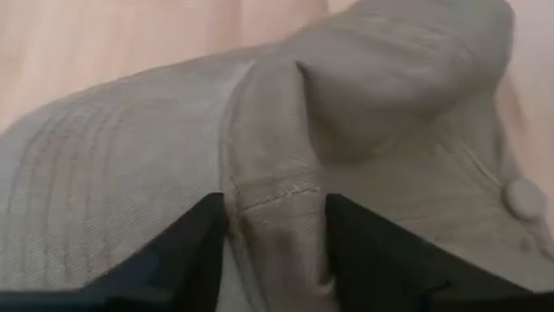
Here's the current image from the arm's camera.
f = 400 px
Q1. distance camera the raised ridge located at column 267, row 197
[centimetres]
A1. About 9.6 centimetres.

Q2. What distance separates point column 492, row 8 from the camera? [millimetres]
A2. 154 millimetres or so.

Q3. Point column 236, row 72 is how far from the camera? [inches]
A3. Somewhere near 5.3 inches.

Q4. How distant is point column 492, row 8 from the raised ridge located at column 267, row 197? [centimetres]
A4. Roughly 11.9 centimetres in a straight line.

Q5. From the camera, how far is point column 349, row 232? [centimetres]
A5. Somewhere near 8.8 centimetres.

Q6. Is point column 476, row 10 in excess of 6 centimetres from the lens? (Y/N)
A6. Y

